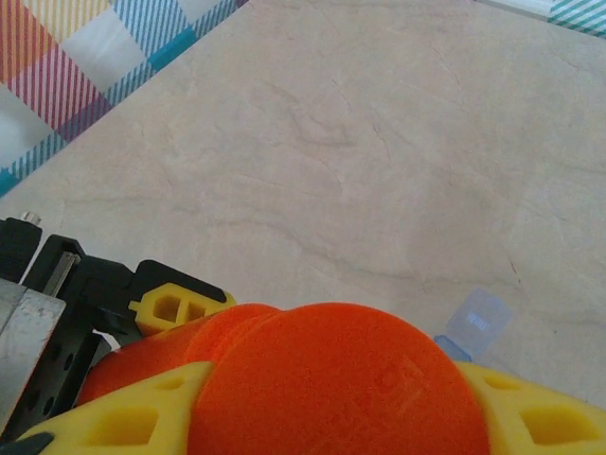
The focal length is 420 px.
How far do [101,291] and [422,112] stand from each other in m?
0.358

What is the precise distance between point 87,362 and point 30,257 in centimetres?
7.6

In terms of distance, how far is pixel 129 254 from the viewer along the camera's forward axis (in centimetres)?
43.0

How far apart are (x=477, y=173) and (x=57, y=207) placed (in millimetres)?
469

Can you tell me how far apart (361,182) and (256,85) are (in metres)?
0.208

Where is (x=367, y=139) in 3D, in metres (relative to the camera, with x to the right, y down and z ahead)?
(0.065, -0.089, 0.422)

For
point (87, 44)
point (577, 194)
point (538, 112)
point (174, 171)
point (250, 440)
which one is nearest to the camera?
point (250, 440)

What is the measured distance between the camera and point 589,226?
32.0cm

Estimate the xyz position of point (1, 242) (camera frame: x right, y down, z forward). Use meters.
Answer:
(-0.075, 0.004, 0.102)

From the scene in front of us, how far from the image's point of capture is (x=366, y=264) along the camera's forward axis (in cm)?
35.4

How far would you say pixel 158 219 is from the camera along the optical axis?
44.3cm

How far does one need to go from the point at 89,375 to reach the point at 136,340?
0.073 ft

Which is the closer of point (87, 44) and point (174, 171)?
point (174, 171)

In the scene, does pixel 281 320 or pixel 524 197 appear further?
pixel 524 197

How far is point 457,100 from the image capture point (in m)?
0.416

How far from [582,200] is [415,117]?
167 mm

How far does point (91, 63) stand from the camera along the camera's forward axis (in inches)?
23.15

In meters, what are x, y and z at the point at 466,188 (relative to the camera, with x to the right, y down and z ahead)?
(0.143, -0.034, 0.365)

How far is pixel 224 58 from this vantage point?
0.557 meters

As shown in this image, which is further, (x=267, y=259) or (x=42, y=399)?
(x=267, y=259)

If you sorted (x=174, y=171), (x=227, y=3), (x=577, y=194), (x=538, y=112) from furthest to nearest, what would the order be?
1. (x=227, y=3)
2. (x=174, y=171)
3. (x=538, y=112)
4. (x=577, y=194)

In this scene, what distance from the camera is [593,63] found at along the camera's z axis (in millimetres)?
395

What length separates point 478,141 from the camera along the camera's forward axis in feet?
1.266
